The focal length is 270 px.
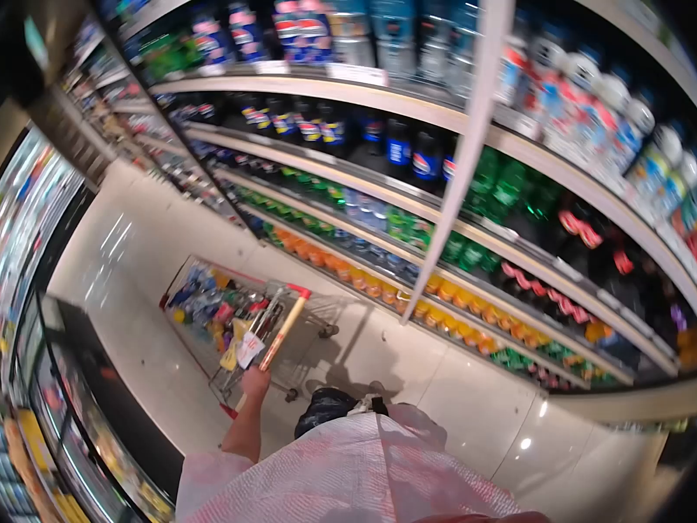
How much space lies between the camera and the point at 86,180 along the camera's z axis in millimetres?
3025

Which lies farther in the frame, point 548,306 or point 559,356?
point 559,356

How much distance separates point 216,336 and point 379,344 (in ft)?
3.263

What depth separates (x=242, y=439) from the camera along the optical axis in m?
0.429

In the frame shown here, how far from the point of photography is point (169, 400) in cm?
149.6

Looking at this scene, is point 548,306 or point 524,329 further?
point 524,329

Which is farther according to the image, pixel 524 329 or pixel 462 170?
pixel 524 329

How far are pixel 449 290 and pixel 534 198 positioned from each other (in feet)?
2.100

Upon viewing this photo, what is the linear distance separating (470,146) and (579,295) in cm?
61.2

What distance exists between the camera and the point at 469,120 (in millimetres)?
313

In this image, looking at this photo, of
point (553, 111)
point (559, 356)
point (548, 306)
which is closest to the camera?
point (553, 111)

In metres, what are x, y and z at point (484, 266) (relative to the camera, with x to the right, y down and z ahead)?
(0.470, 0.016, 0.845)

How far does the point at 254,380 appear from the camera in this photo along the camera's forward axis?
693mm

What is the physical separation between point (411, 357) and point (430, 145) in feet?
4.778

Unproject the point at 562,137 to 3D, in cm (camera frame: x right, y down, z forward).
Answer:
(35.1, -19.9, 29.3)

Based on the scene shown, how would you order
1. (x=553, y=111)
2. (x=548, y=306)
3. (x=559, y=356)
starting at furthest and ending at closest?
1. (x=559, y=356)
2. (x=548, y=306)
3. (x=553, y=111)

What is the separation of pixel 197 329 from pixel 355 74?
1224 mm

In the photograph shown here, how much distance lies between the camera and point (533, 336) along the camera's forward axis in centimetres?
94.0

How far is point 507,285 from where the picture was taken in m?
0.797

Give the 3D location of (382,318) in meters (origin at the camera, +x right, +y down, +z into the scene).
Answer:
(0.230, 0.379, 1.741)

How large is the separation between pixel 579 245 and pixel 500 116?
40.0 centimetres

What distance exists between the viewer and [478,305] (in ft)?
3.587

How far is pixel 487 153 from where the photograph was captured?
464 mm
